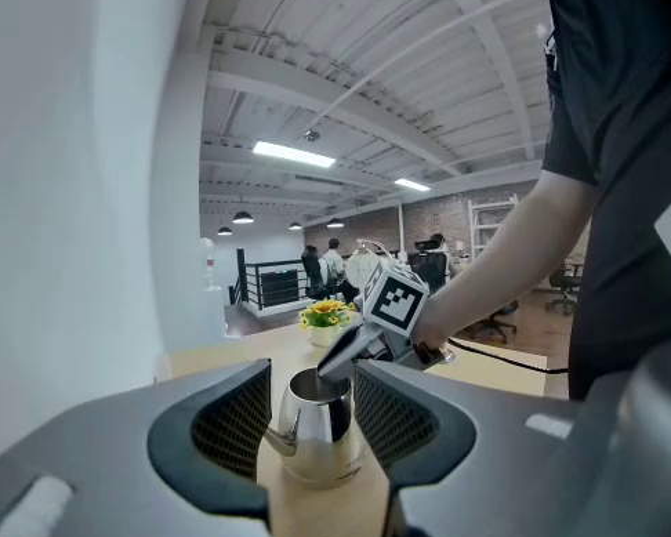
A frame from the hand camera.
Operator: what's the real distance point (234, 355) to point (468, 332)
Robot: Approximately 2.80m
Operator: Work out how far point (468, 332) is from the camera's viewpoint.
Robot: Approximately 2.47m
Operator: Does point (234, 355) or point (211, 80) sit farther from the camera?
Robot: Point (211, 80)
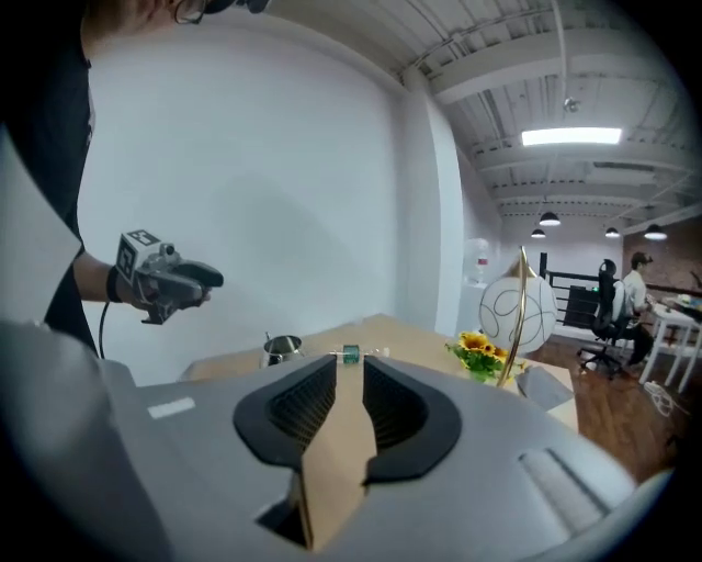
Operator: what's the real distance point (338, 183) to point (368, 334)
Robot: Approximately 0.77m
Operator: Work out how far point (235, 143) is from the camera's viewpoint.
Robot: Approximately 0.47m
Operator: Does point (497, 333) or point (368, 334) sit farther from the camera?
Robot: Point (368, 334)
